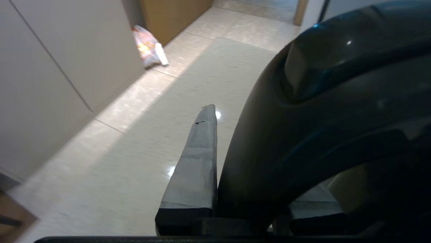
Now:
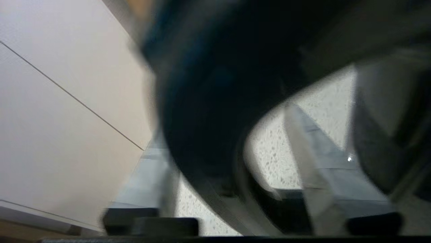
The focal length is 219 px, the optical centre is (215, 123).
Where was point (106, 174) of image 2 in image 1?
[42, 120]
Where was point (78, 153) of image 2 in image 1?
[16, 88]
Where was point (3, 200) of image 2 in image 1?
out of view
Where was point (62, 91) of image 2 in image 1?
[20, 17]
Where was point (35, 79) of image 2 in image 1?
out of view
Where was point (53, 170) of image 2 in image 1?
out of view
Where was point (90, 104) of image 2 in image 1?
[50, 43]
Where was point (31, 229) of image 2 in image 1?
out of view
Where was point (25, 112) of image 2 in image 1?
out of view
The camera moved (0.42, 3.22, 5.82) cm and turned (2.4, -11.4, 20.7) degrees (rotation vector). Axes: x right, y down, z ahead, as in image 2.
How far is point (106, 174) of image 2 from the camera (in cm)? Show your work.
Match in image 1: (42, 120)
Lens distortion: small
Corrected for the turn = (42, 120) rotated by (-2.4, 11.4, -20.7) degrees = (113, 176)
Shift in x = 113 - 106 = 7 px, too small to triangulate
Depth ~ 129.4 cm
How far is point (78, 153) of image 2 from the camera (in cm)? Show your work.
Match in image 1: (16, 88)
Lens distortion: small
Corrected for the turn = (16, 88) rotated by (-2.4, 11.4, -20.7) degrees = (85, 157)
Shift in x = 85 - 78 = 7 px, too small to triangulate
Depth ~ 115.1 cm
